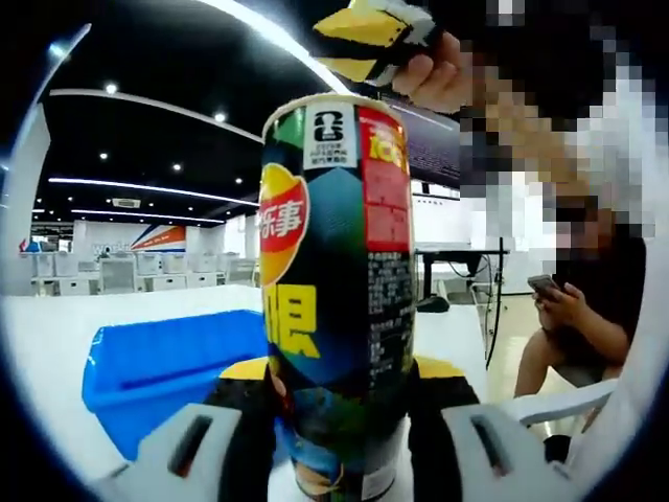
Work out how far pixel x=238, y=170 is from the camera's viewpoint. 383.0 cm from the camera.
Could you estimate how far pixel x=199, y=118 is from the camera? 198.3 cm, roughly.
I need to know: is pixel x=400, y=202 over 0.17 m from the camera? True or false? false
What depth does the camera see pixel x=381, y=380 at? Roughly 6.8 cm from the viewpoint.
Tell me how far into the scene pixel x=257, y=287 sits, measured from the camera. It's 273.7 cm away.
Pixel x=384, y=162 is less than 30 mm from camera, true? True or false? false
